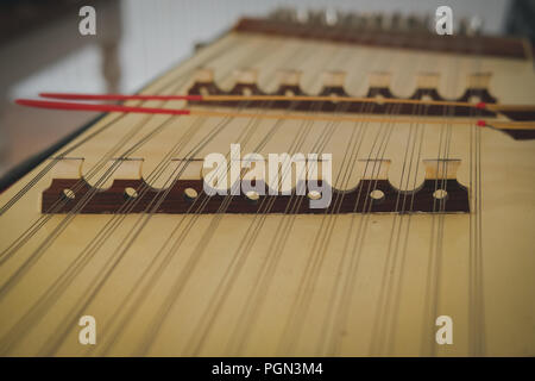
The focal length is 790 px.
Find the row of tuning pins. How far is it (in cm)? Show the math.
Location: (372, 22)
Edge pixels: (270, 14), (482, 26)
Span in pixels = sqrt((482 - 270)**2 + (26 - 14)**2) = 212 px
Real span ~ 21.0 cm
Depth = focal length * real span / span in pixels = 790 * 21.0 / 212 = 78.3 cm
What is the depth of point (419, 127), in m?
0.46
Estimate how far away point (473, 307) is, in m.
0.31
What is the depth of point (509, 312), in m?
0.30
